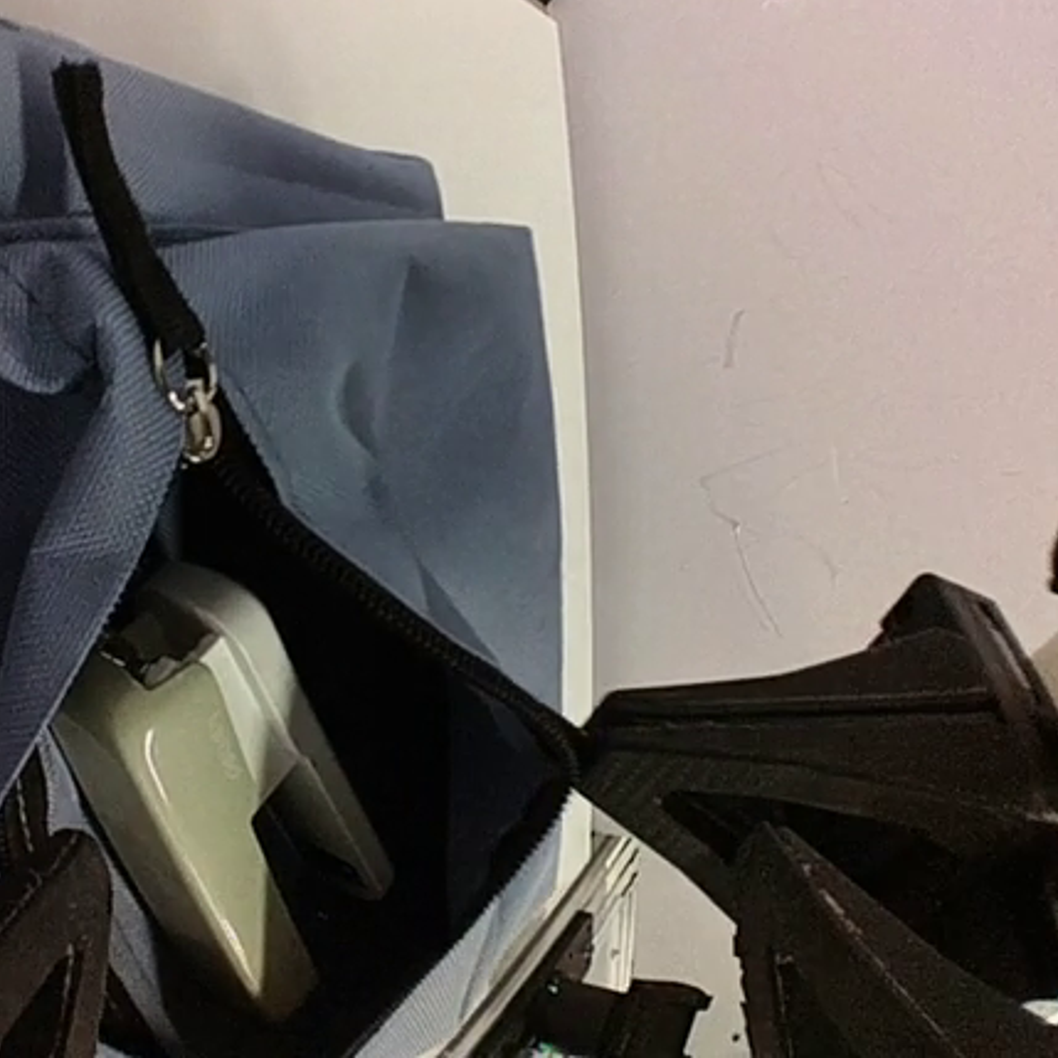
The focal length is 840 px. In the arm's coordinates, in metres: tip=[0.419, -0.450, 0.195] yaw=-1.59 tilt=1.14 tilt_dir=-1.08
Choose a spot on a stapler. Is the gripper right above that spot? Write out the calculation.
Stapler: pixel (188, 731)
Where the gripper would land: (101, 772)
Error right in the image ≈ 0.014 m
Error up in the image ≈ 0.005 m
Image right, in the arm's axes = (cos(yaw), sin(yaw)) = (cos(-1.59), sin(-1.59)) = (-0.019, -1.000)
Image up, in the arm's axes = (-sin(yaw), cos(yaw)) = (1.000, -0.019)
Move = error right × image right + error up × image up = 0.014 × (-0.019, -1.000) + 0.005 × (1.000, -0.019) = (0.005, -0.014) m
New position = tip + move = (0.419, -0.450) + (0.005, -0.014) = (0.424, -0.464) m
Length of the move = √(0.005² + (-0.014)²) = 0.015 m
Lined up (within 0.02 m)? 0.015 < 0.02, so yes
